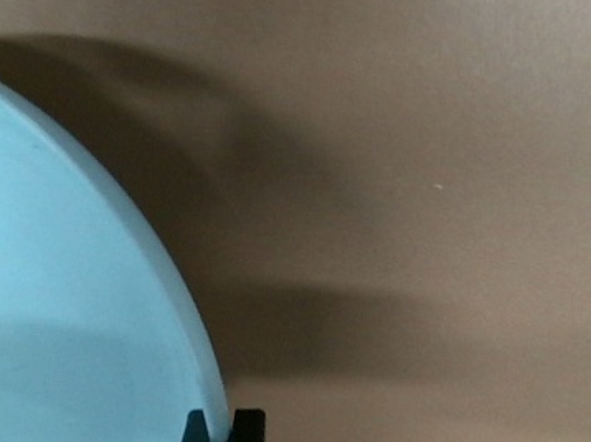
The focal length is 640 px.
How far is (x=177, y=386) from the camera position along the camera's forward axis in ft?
0.586

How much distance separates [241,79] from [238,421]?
8.6 cm

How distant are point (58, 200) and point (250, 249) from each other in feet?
0.180

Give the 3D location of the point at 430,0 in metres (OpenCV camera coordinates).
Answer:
(0.033, -0.054, 0.156)

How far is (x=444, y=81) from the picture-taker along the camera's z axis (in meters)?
0.163

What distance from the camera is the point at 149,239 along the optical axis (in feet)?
0.478

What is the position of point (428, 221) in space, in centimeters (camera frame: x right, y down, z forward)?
(3.6, 0.0, 17.6)

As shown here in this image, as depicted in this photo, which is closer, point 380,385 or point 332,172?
point 332,172

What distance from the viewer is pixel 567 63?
0.518 feet

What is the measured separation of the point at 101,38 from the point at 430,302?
117mm

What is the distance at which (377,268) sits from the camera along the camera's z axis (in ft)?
0.600

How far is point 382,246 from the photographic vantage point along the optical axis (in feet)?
0.592

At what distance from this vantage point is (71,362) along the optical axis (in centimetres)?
19.2

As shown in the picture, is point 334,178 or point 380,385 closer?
point 334,178

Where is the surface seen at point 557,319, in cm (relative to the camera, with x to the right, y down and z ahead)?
(7.3, 2.8, 18.3)

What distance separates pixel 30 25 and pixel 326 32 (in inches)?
3.13

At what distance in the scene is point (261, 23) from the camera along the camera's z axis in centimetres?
16.2

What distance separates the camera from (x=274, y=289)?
0.620 ft

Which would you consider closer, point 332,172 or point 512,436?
point 332,172

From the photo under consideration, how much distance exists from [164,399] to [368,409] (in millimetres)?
63

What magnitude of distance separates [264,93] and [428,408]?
0.351 feet
